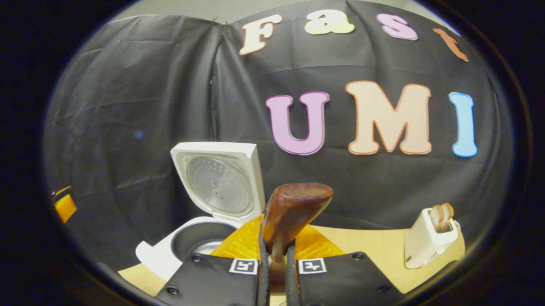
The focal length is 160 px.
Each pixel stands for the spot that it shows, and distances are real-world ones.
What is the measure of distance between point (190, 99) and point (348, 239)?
1084 millimetres

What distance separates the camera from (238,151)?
0.827ft

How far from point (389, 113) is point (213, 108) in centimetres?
88.3

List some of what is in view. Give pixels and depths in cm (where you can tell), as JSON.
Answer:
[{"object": "wooden spoon", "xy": [292, 212], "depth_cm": 7.1}, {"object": "holder", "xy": [428, 239]}]

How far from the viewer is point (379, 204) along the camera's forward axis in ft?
1.693

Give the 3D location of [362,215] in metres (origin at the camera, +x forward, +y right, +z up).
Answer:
(0.560, 0.393, -0.314)

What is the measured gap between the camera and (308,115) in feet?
2.007

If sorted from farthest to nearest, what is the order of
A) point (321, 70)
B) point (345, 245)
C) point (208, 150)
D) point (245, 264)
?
1. point (321, 70)
2. point (345, 245)
3. point (208, 150)
4. point (245, 264)

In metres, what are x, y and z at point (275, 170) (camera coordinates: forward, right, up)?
(0.723, 0.013, -0.094)

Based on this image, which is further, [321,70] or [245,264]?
[321,70]

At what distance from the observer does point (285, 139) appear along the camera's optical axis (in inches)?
26.51

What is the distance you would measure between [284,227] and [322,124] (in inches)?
22.51

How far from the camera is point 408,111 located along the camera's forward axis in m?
0.410

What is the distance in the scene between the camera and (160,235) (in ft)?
2.068

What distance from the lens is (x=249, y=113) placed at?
2.449ft

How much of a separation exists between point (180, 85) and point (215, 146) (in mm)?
705

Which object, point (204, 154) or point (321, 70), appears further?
point (321, 70)

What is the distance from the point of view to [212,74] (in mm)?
804
